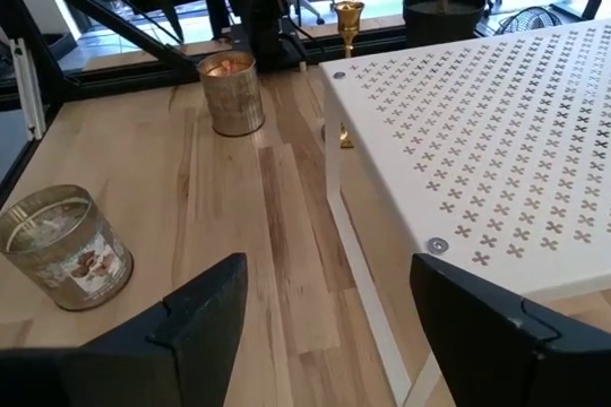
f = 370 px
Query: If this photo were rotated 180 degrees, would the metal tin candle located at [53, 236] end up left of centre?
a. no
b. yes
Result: a.
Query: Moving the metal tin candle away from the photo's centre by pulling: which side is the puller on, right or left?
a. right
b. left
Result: b.
